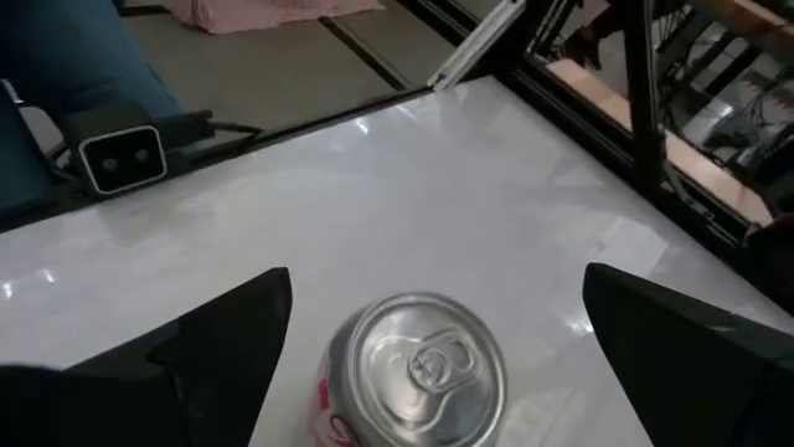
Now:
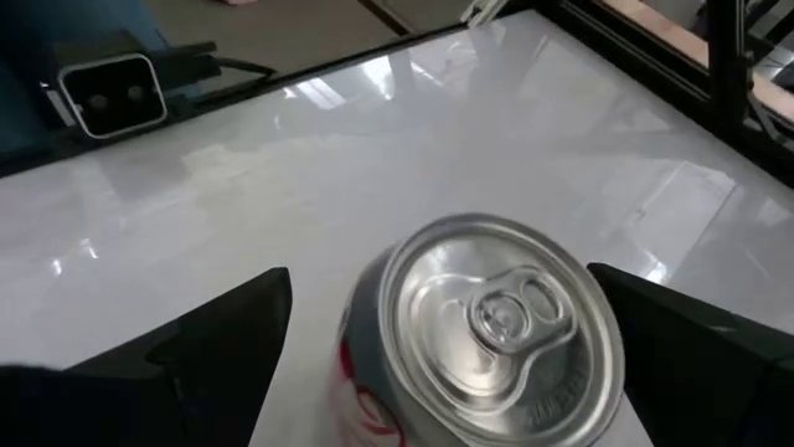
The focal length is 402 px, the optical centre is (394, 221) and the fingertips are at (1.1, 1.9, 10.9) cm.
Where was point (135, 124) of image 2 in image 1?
[139, 181]
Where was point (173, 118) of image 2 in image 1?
[171, 174]
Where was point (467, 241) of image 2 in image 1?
[413, 310]
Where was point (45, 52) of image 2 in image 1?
[69, 124]
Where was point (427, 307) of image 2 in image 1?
[381, 358]
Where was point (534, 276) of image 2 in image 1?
[456, 338]
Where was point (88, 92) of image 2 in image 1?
[103, 157]
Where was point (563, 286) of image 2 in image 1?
[477, 344]
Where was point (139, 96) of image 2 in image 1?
[144, 158]
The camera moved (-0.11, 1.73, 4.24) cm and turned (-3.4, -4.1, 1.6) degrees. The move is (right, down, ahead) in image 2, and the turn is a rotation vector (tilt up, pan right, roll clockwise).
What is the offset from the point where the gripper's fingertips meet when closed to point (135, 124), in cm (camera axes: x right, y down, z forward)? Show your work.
Match in image 1: (139, 181)
Lens distortion: small
Corrected for the turn = (139, 181) rotated by (3.4, 4.1, -1.6) degrees = (175, 165)
Parallax in y = 165 - 124 = 41 px
Pixels from centre = 165 - 221 = -56 px
Depth = (focal length × move down - pixels from centre × move ahead) / parallax = (402 × 1.73 - (-56) × 4.24) / 41 = (695.46 - (-237.44)) / 41 = 932.9 / 41 = 22.8 cm
Right of the camera ≈ -14.9 cm
Down from the camera ≈ -5.5 cm
Offset = (right, down, depth) - fingertips = (-14.9, -5.5, 22.8) - (1.1, 1.9, 10.9) = (-16.0, -7.4, 11.9) cm
Between the fingers? no
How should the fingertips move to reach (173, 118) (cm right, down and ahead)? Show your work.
Match in image 1: (171, 174)
Lens distortion: small
Corrected for the turn = (171, 174) rotated by (3.4, 4.1, -1.6) degrees = (204, 157)
Parallax in y = 157 - 118 = 39 px
Pixels from centre = 157 - 221 = -64 px
Depth = (focal length × move down - pixels from centre × move ahead) / parallax = (402 × 1.73 - (-64) × 4.24) / 39 = (695.46 - (-271.36)) / 39 = 966.82 / 39 = 24.8 cm
Right of the camera ≈ -13.8 cm
Down from the camera ≈ -6.4 cm
Offset = (right, down, depth) - fingertips = (-13.8, -6.4, 24.8) - (1.1, 1.9, 10.9) = (-14.9, -8.3, 13.9) cm
Between the fingers? no
